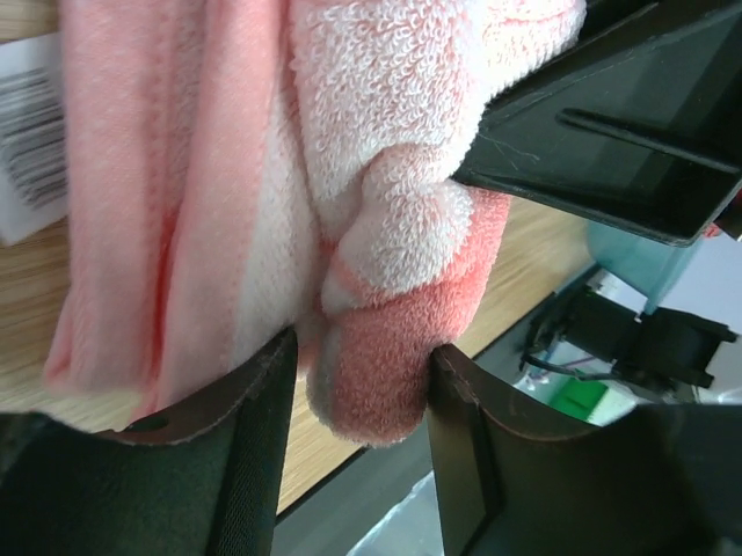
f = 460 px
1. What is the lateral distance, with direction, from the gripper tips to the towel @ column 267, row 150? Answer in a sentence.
The arm's lateral step to align the jaws with the towel is 1.9 cm left.
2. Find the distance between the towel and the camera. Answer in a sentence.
Relative to the camera, the towel sits at a depth of 9.9 cm.
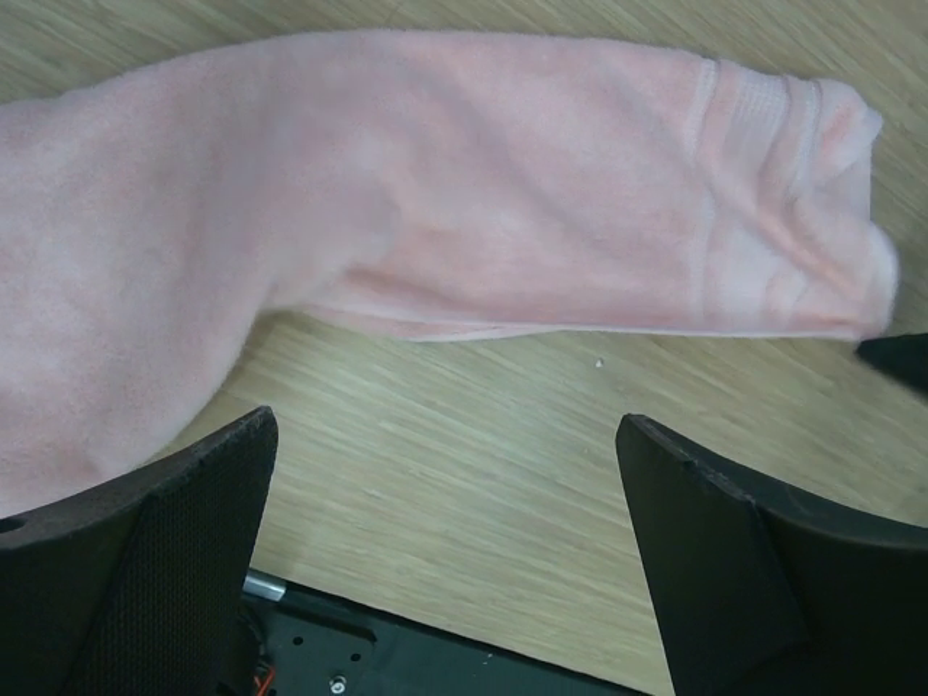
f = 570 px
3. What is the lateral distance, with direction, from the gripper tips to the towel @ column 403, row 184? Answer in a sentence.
The arm's lateral step to align the jaws with the towel is 3.0 cm left.
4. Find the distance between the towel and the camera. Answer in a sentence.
Relative to the camera, the towel sits at a depth of 32.3 cm.
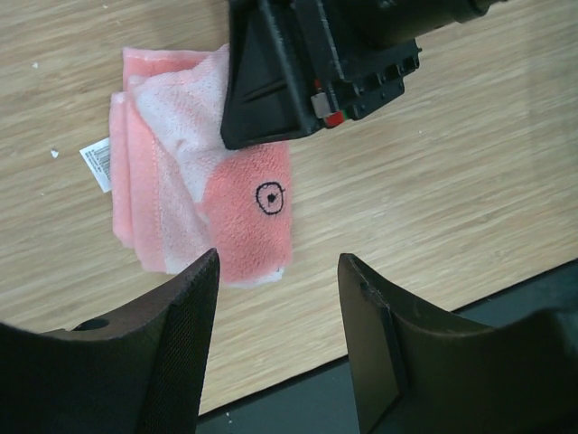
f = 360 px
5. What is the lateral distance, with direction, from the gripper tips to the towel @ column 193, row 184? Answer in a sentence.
The arm's lateral step to align the jaws with the towel is 5.2 cm left.
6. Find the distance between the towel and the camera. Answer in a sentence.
Relative to the camera, the towel sits at a depth of 20.6 cm.
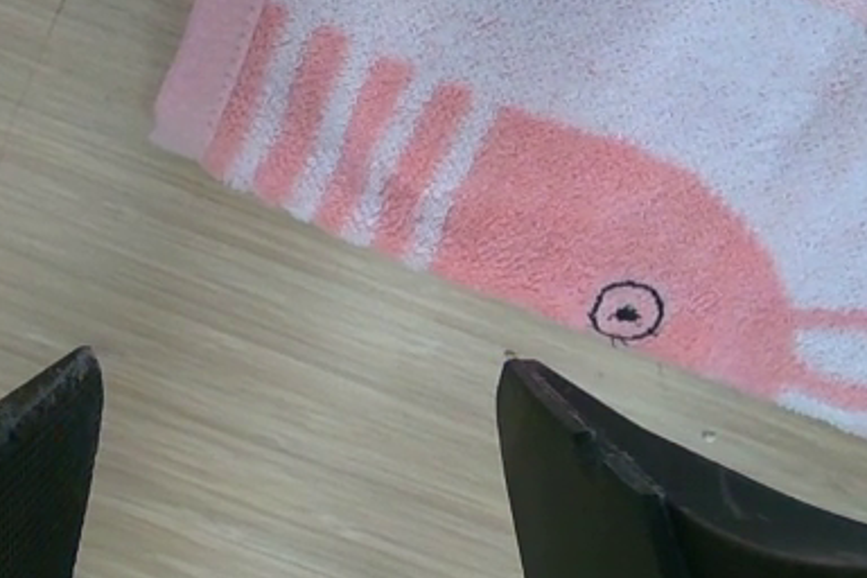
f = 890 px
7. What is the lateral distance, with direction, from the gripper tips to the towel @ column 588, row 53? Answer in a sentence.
The arm's lateral step to align the jaws with the towel @ column 588, row 53 is 7.1 cm right.
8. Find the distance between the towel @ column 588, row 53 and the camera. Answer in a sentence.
Relative to the camera, the towel @ column 588, row 53 sits at a depth of 22.7 cm.
